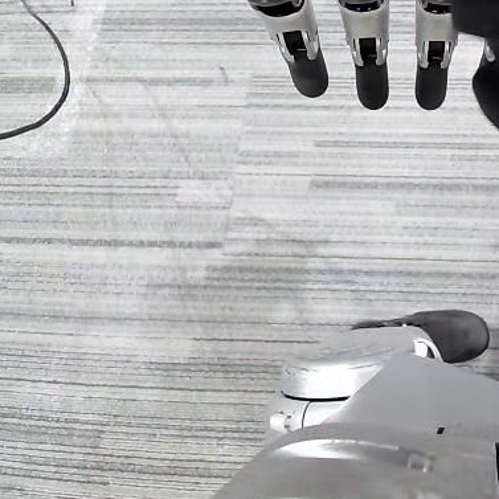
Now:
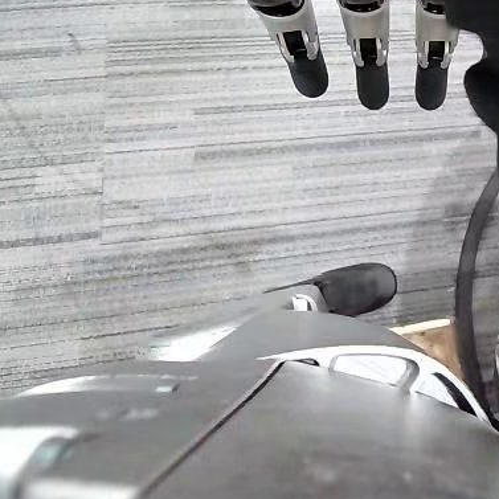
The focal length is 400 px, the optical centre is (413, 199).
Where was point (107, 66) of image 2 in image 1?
[248, 98]
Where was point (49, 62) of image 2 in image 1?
[202, 90]
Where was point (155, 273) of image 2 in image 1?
[263, 287]
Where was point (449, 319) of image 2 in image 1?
out of view
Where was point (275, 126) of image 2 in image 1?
[385, 163]
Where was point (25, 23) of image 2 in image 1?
[187, 55]
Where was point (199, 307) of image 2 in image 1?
[296, 327]
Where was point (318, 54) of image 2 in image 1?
on the gripper
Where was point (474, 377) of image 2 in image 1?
out of view
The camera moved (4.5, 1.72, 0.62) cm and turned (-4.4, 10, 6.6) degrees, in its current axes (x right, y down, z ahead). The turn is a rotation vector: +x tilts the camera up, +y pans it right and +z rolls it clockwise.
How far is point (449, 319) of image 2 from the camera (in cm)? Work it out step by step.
Match in image 1: out of view, so can't triangulate
Estimated depth ≈ 57.3 cm
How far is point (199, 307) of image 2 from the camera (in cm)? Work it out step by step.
Match in image 1: (296, 327)
Lens distortion: small
Without the rotation = (296, 327) rotated by (4.4, -10, -6.6) degrees = (234, 318)
Disparity in x = 234 − 199 = 35 px
Pixels from centre = 234 − 413 = -179 px
Depth = (focal length × move right − pixels from centre × move ahead) ÷ disparity = (400 × 4.5 − (-179) × 0.62) ÷ 35 = (1800 − (-110.98)) ÷ 35 = 1910.98 ÷ 35 = 54.6 cm
